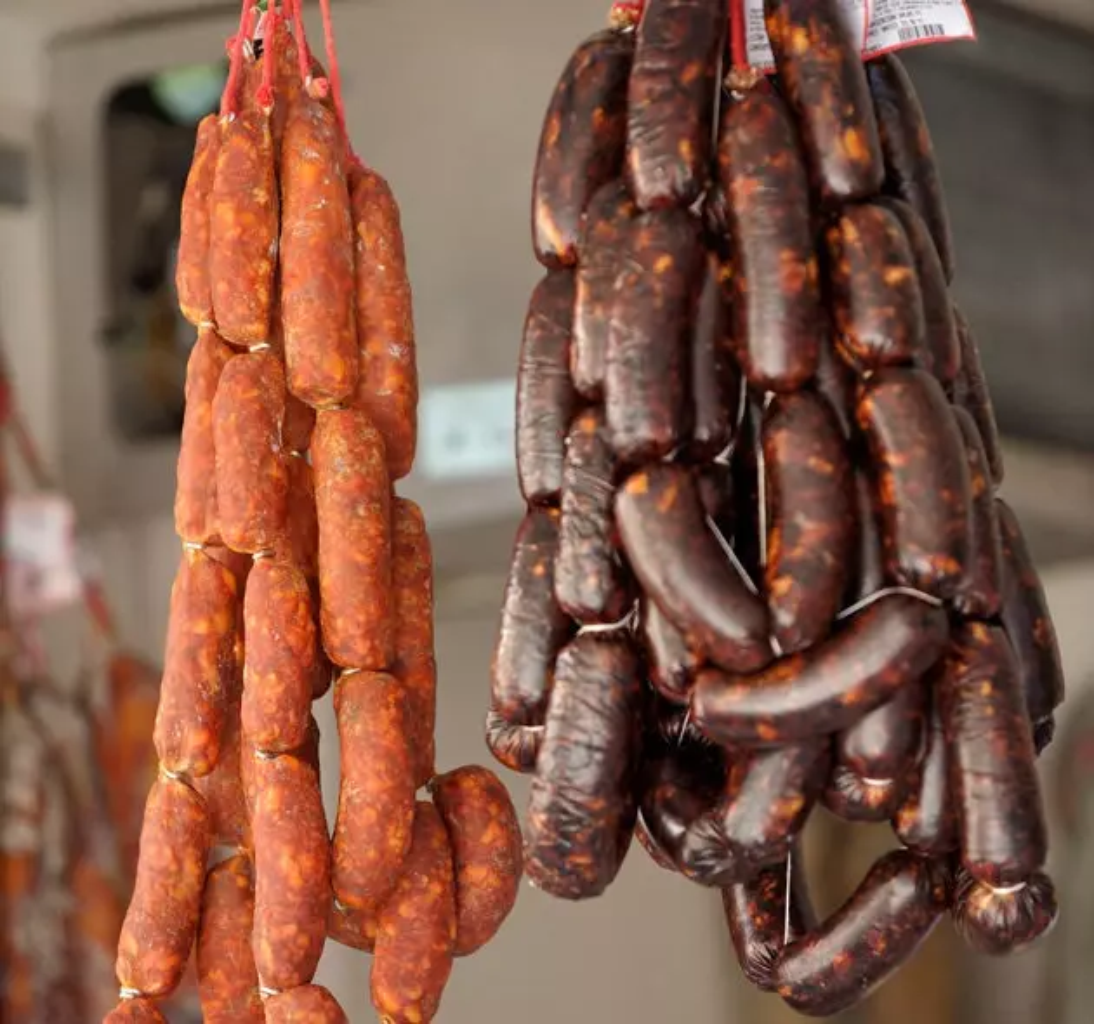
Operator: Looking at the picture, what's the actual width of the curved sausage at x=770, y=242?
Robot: 1.3 inches
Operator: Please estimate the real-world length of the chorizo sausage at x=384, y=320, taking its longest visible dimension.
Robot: 5.6 inches
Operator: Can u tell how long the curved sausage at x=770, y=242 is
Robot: 4.7 inches
